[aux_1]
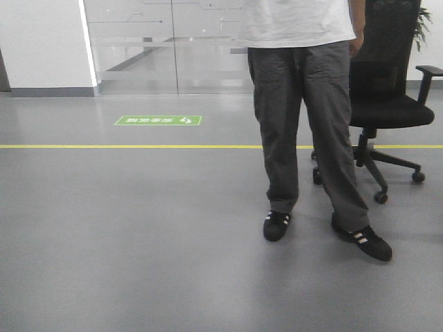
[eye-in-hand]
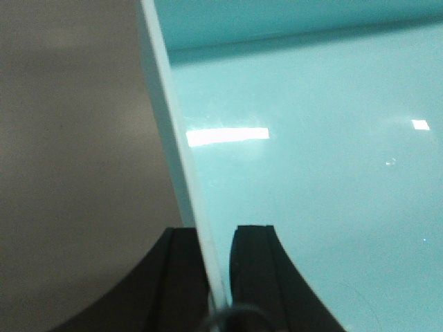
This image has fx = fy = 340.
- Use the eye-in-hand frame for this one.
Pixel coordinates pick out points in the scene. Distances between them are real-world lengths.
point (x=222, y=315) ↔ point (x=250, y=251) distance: 1.9 centimetres.
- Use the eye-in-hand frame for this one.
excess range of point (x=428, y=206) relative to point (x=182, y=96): 4.2 centimetres.
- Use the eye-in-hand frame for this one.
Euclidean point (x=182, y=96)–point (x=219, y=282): 12.6 centimetres.
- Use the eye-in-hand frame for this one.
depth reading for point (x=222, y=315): 7.6 centimetres.
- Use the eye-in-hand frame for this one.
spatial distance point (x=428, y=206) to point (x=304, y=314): 20.9 centimetres.
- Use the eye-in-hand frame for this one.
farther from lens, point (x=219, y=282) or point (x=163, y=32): Point (x=163, y=32).
